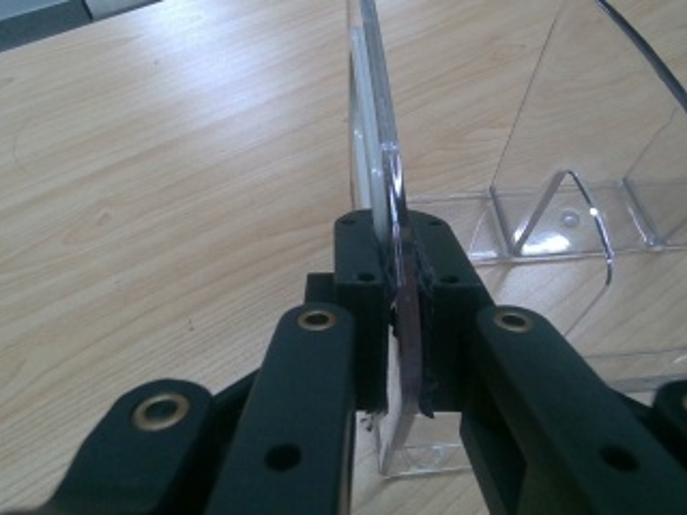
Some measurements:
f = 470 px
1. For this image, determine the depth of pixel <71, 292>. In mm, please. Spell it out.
two hundred forty millimetres
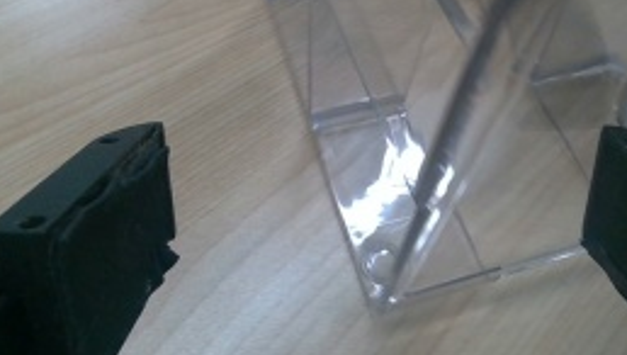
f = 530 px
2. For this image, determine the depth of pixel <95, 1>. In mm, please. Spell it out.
two hundred forty millimetres
